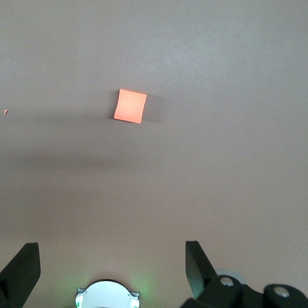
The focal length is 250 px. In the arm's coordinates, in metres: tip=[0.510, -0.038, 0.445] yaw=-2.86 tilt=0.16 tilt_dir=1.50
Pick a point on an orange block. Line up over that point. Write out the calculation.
Orange block: at (131, 106)
Spot straight below the gripper: (133, 129)
Error right in the picture: about -0.003 m
Error up in the picture: about 0.060 m
Picture right, in the arm's axes = (cos(yaw), sin(yaw)) = (cos(-2.86), sin(-2.86)) = (-0.961, -0.278)
Picture up, in the arm's axes = (-sin(yaw), cos(yaw)) = (0.278, -0.961)
Move = error right * picture right + error up * picture up = -0.003 * (-0.961, -0.278) + 0.060 * (0.278, -0.961) = (0.020, -0.057) m
Goal = tip + move = (0.510, -0.038) + (0.020, -0.057) = (0.530, -0.095) m
Distance to move = sqrt(0.020^2 + (-0.057)^2) = 0.060 m
Already lined up (within 0.02 m)? 0.060 >= 0.02, so no
